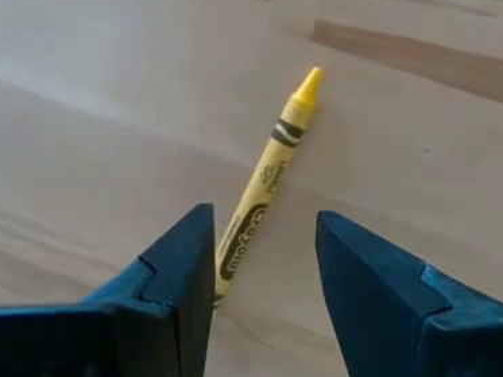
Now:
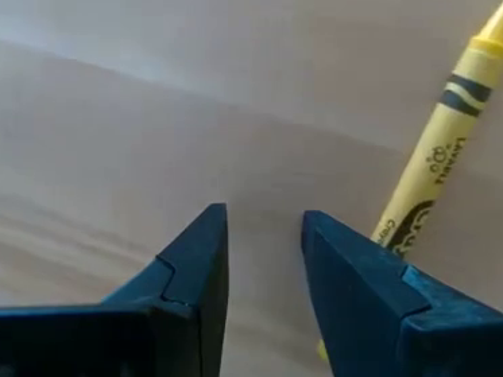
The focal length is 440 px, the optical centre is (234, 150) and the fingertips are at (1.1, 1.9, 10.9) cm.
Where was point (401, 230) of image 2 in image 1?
[243, 223]
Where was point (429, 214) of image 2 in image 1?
[263, 213]
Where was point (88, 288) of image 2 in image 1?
[18, 271]
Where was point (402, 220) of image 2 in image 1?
[244, 216]
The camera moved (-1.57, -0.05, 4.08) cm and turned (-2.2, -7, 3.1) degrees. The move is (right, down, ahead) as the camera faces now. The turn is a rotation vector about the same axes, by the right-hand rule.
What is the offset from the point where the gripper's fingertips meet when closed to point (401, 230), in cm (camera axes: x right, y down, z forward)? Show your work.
Same point in image 1: (243, 223)
Lens distortion: small
With the camera's turn undone = (243, 223) rotated by (2.2, 7, -3.1) degrees = (300, 204)
Disparity in x = 300 - 401 = -101 px
Pixels from centre = 300 - 234 = 66 px
Depth = (focal length · move right - pixels from centre · move ahead) / disparity = (440 · (-1.57) - 66 · 4.08) / (-101) = (-690.8 - 269.28) / (-101) = -960.08 / (-101) = 9.5 cm
Right of the camera = (x - centre x) · depth / focal length = (401 - 234) · 9.5 / 440 = 3.6 cm
Down from the camera = (y - centre y) · depth / focal length = (230 - 150) · 9.5 / 440 = 1.7 cm
From the fingertips = (right, down, depth) - fingertips = (3.6, 1.7, 9.5) - (1.1, 1.9, 10.9) = (2.5, -0.2, -1.4) cm
Would the fingertips close on that exact spot? maybe
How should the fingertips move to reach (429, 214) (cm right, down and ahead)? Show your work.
Same point in image 1: (263, 213)
Lens distortion: small
With the camera's turn undone = (263, 213) rotated by (2.2, 7, -3.1) degrees = (320, 194)
Disparity in x = 320 - 429 = -109 px
Pixels from centre = 320 - 234 = 86 px
Depth = (focal length · move right - pixels from centre · move ahead) / disparity = (440 · (-1.57) - 86 · 4.08) / (-109) = (-690.8 - 350.88) / (-109) = -1041.68 / (-109) = 9.6 cm
Right of the camera = (x - centre x) · depth / focal length = (429 - 234) · 9.6 / 440 = 4.3 cm
Down from the camera = (y - centre y) · depth / focal length = (214 - 150) · 9.6 / 440 = 1.4 cm
From the fingertips = (right, down, depth) - fingertips = (4.3, 1.4, 9.6) - (1.1, 1.9, 10.9) = (3.2, -0.5, -1.3) cm
Would the fingertips close on that exact spot? maybe
